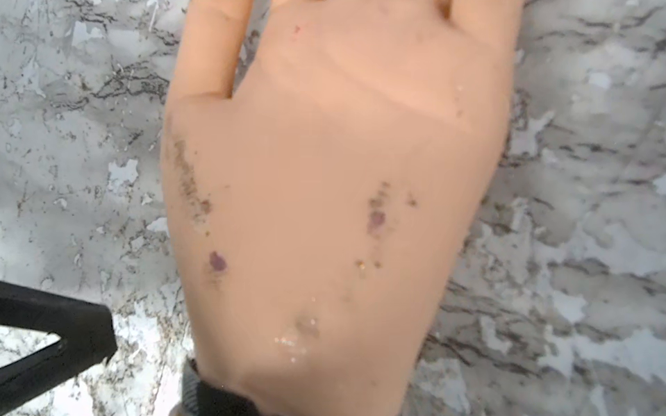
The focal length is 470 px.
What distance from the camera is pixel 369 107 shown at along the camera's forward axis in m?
0.102

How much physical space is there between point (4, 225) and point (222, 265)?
15.0cm

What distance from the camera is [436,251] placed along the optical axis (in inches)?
4.08

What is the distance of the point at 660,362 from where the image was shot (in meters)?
0.124

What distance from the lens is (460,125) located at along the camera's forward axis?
10.2cm

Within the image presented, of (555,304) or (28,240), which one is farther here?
(28,240)

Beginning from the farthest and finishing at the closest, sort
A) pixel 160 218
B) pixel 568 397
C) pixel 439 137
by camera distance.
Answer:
pixel 160 218
pixel 568 397
pixel 439 137

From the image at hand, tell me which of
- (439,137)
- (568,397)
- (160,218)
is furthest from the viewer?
(160,218)

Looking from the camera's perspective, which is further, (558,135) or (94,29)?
(94,29)

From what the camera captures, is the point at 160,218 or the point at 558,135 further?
the point at 160,218

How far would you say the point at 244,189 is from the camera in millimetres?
102

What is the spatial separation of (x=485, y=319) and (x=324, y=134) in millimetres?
66

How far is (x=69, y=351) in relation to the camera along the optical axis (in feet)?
0.385

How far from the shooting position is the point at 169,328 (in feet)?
0.524

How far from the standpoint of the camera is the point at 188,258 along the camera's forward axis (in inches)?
4.07

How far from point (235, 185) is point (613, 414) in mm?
101

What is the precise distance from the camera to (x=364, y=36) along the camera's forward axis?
0.346 feet

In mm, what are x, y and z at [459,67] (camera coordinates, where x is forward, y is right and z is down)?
(104, 25, -27)

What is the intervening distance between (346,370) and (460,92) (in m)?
0.058

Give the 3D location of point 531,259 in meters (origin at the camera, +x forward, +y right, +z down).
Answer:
(0.131, 0.048, 0.012)

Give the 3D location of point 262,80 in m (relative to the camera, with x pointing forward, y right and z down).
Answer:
(0.107, -0.017, -0.028)

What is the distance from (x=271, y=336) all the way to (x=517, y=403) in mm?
69

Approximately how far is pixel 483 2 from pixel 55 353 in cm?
13.7
